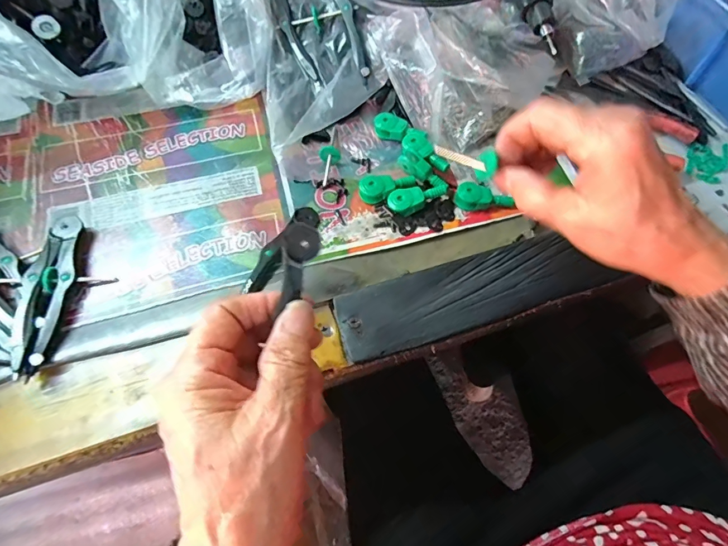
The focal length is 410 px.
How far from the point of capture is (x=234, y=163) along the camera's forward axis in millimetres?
351

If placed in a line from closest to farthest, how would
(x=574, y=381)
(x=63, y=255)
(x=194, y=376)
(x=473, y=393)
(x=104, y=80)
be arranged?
(x=194, y=376), (x=63, y=255), (x=104, y=80), (x=574, y=381), (x=473, y=393)

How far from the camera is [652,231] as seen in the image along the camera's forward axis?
0.609ft

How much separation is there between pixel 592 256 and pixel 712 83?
11.34 inches

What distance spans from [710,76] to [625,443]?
1.211 ft

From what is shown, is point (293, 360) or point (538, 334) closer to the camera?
point (293, 360)

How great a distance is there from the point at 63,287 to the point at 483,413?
77.3cm

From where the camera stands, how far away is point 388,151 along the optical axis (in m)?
0.349

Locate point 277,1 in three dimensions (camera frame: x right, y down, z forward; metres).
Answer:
(-0.075, -0.243, 0.379)

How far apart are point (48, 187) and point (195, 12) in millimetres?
216

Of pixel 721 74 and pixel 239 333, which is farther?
pixel 721 74

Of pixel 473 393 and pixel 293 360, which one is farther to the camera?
pixel 473 393

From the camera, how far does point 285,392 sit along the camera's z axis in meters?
0.179

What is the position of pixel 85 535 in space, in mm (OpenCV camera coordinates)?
(-217, 208, 353)

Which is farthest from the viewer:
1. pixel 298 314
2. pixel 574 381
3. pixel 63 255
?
pixel 574 381

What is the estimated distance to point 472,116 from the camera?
1.154 feet

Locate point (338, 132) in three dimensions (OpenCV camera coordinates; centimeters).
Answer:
(-2.0, -12.2, 36.2)

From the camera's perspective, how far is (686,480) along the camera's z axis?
0.368 m

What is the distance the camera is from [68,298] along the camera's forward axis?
0.299 m

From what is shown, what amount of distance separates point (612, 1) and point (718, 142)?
0.522ft

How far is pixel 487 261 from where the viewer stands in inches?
11.36

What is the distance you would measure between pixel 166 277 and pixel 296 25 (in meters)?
0.244

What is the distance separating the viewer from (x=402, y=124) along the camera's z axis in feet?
1.138
